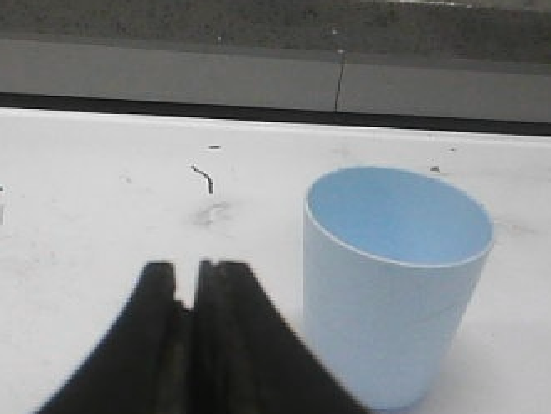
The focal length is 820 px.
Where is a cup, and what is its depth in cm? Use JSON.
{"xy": [397, 242], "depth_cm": 37.1}
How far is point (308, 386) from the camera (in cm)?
8.3
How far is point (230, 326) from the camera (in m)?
0.097
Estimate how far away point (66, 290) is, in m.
0.403
